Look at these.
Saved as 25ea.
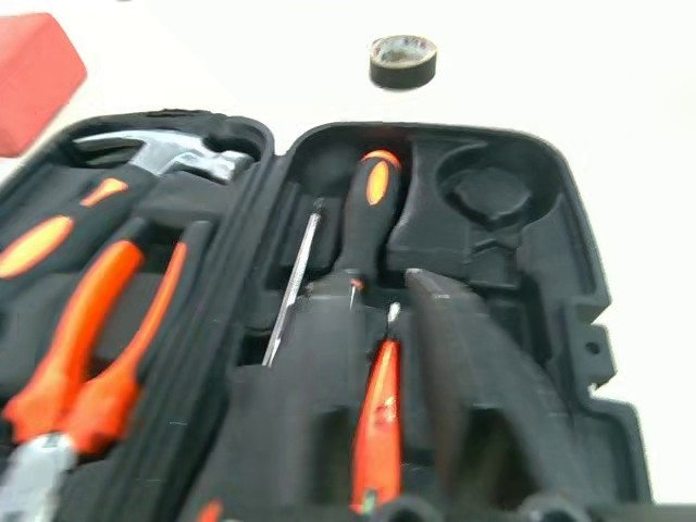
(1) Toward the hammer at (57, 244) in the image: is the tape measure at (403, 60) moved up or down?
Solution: down
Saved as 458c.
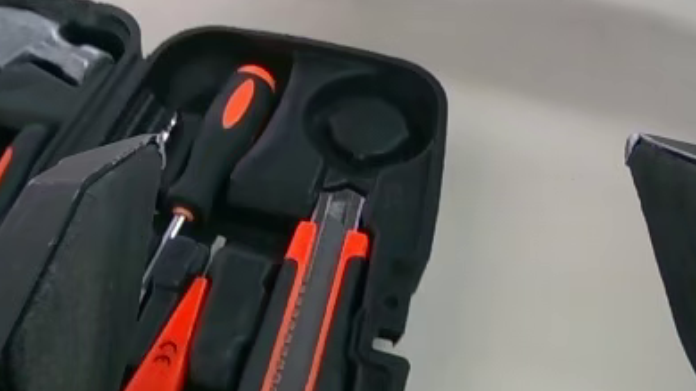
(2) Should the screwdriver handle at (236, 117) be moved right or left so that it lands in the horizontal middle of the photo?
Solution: right
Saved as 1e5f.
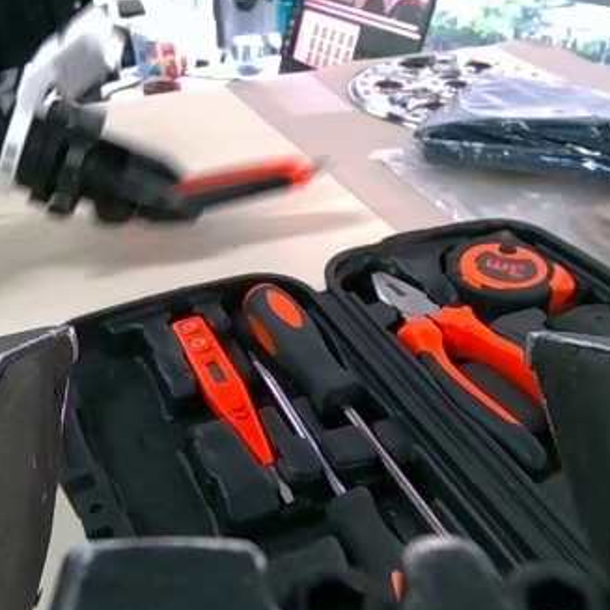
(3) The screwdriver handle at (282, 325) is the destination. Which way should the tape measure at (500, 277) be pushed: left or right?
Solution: left
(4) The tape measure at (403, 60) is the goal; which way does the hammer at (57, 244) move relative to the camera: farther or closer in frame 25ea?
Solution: farther
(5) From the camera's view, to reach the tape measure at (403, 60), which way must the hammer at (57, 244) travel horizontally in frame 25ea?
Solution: right
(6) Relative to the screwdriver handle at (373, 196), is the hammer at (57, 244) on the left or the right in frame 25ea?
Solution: left
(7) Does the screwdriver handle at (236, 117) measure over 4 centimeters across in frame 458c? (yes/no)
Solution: no
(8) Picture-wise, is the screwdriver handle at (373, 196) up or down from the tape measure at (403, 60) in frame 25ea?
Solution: down
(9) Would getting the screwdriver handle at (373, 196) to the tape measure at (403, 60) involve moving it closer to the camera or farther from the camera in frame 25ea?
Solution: farther
